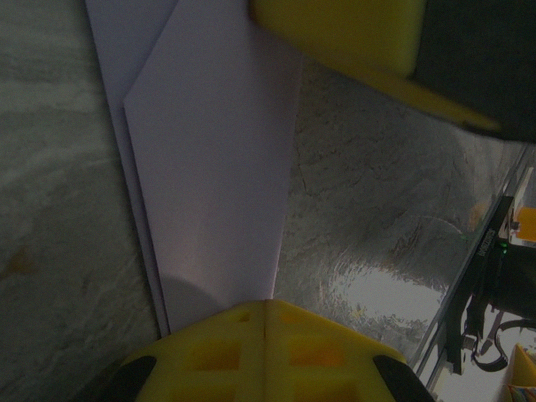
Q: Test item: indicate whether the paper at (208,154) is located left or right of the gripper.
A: Left
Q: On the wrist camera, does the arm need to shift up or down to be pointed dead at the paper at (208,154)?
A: Up
